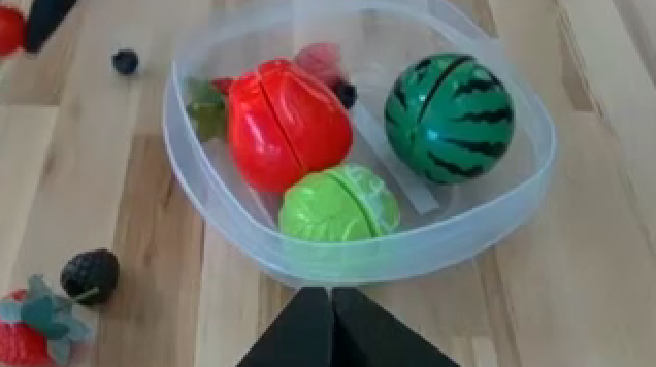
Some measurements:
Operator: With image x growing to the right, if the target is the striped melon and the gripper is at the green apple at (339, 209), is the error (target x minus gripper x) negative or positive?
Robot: positive
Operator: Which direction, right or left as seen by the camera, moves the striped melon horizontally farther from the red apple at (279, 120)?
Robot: right
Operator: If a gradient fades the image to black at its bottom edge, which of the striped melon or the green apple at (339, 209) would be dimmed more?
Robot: the green apple
